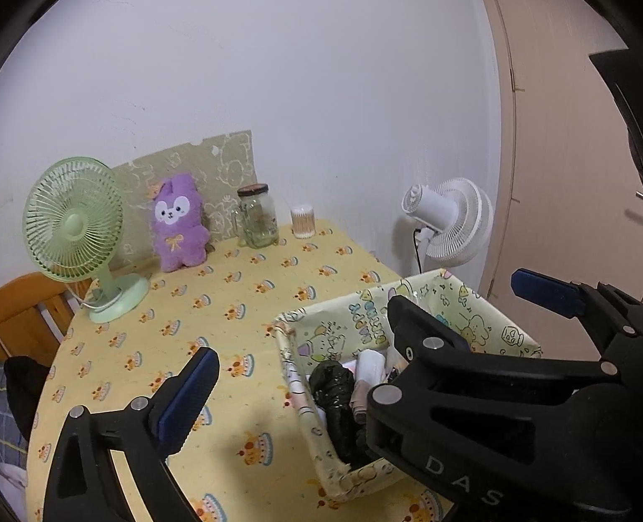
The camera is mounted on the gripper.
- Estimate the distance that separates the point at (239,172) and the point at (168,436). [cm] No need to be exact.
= 64
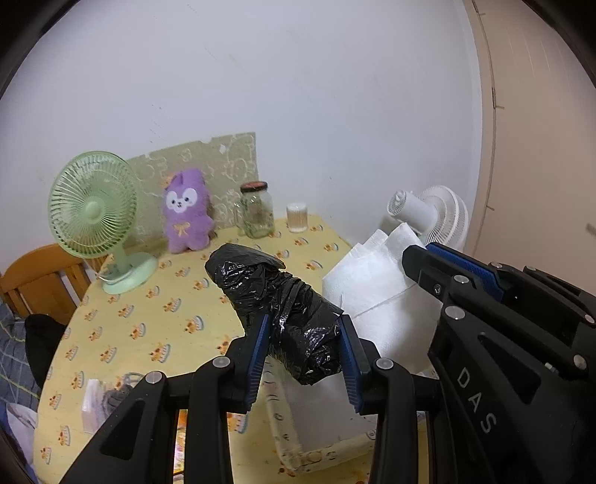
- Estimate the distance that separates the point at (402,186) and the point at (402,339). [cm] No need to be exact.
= 81
